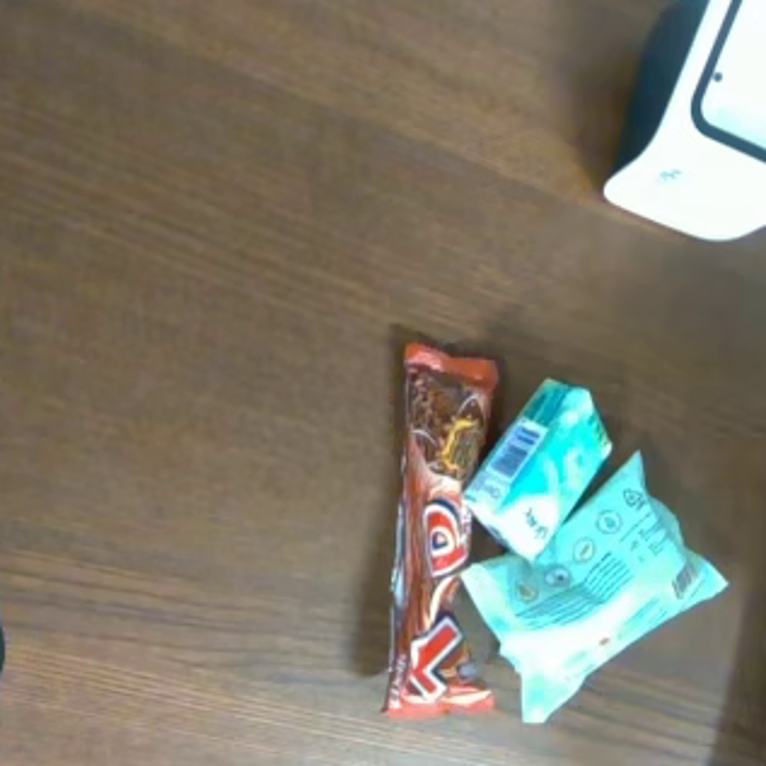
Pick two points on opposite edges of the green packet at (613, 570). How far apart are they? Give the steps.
Actual size ~ 11.0 cm
Edges: (501, 647), (678, 526)
Size in the image = sqrt((678 - 501)**2 + (647 - 526)**2) = 214 px
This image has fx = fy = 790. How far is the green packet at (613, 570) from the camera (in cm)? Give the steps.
Distance = focal length * actual size / size in the image = 790 * 11.0 / 214 = 40.6 cm
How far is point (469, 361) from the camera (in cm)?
40.2
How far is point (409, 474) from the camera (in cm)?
37.6
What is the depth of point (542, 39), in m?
0.44
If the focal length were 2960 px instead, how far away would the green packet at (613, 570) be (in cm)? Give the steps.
Distance = focal length * actual size / size in the image = 2960 * 11.0 / 214 = 152.1 cm
